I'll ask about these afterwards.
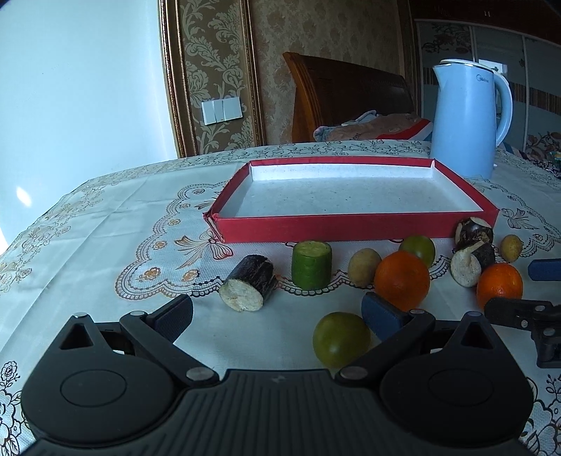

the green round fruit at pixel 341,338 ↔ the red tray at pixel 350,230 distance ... 13.4cm
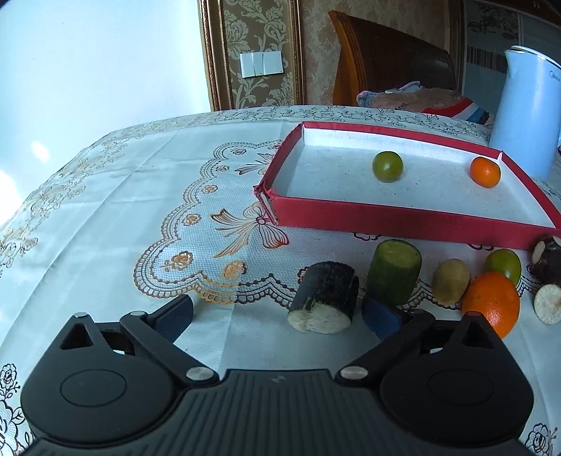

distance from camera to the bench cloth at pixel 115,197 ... 27.8cm
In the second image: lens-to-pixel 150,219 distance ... 23.6cm
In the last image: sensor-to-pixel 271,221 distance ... 21.3cm
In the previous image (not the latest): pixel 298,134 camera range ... 124.0cm
